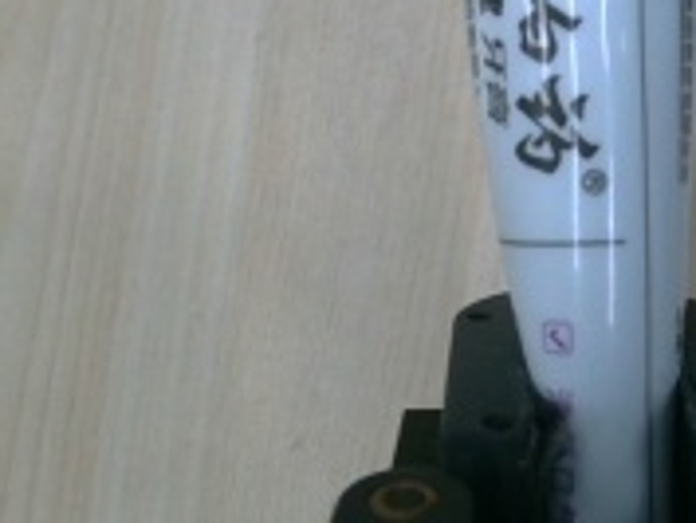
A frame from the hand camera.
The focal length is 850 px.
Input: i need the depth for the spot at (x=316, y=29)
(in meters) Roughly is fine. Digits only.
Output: 0.16
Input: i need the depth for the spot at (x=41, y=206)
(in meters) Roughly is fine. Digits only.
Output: 0.17
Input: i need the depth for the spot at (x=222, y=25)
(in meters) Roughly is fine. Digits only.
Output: 0.16
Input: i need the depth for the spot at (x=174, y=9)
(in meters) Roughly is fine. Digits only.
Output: 0.17
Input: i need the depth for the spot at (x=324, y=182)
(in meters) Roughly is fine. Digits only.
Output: 0.16
